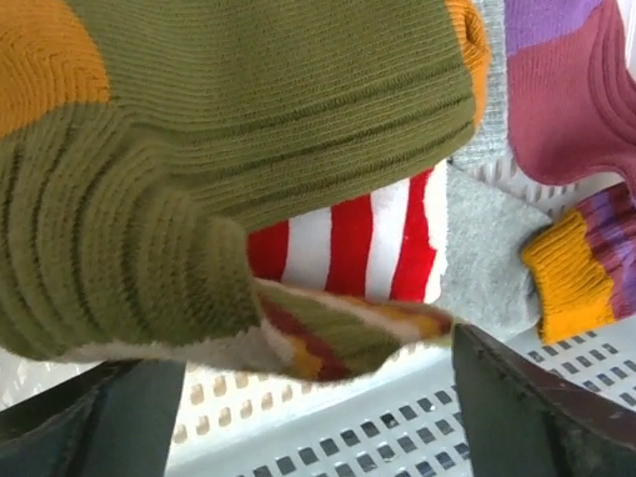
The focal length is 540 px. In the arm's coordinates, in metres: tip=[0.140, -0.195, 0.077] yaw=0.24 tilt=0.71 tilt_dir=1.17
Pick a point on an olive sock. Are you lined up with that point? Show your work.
Olive sock: at (191, 144)
Going straight down, the gripper lands at: (288, 314)
Error right in the image ≈ -0.025 m
Error up in the image ≈ 0.051 m
Image right, in the arm's axes = (cos(yaw), sin(yaw)) = (cos(0.24), sin(0.24)) = (0.971, 0.238)
Image up, in the arm's axes = (-sin(yaw), cos(yaw)) = (-0.238, 0.971)
Move = error right × image right + error up × image up = -0.025 × (0.971, 0.238) + 0.051 × (-0.238, 0.971) = (-0.036, 0.044) m
New position = tip + move = (0.140, -0.195) + (-0.036, 0.044) = (0.104, -0.151) m
Distance to move = √((-0.036)² + 0.044²) = 0.057 m
Lined up (within 0.02 m)? 0.057 ≥ 0.02, so no
